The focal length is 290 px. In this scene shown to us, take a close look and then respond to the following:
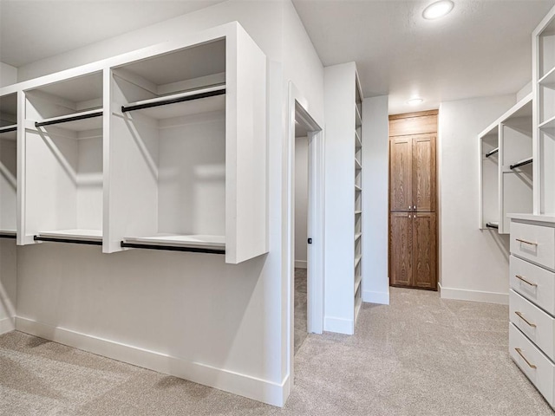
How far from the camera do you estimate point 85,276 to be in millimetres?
2348

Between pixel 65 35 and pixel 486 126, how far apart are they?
444 centimetres

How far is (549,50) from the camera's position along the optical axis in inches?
85.1

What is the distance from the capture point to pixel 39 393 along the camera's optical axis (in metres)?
1.83

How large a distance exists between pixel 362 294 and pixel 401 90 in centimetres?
248

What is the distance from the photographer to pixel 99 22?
6.81ft

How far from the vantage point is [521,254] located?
2059 mm

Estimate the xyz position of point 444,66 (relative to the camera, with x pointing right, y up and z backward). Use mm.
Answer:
(1608, 1366, -2805)

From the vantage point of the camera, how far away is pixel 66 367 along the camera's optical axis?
83.0 inches

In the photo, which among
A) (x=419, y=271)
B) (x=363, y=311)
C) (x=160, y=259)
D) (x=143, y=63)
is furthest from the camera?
(x=419, y=271)

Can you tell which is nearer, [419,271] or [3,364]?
[3,364]

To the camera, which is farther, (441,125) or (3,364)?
(441,125)

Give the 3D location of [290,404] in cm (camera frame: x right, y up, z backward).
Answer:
(7, -116, -172)

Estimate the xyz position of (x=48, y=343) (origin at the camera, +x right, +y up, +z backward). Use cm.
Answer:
(-195, -116, -249)

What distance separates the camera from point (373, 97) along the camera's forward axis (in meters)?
3.58

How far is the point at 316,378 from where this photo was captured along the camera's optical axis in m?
1.98

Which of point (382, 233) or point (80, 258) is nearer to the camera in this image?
point (80, 258)

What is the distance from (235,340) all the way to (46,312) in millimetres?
1926

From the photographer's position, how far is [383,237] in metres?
3.53

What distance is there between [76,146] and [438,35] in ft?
9.93

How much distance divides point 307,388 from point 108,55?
9.22 feet

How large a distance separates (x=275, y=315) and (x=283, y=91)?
132 cm

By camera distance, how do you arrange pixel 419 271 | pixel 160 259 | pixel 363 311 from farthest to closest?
pixel 419 271
pixel 363 311
pixel 160 259
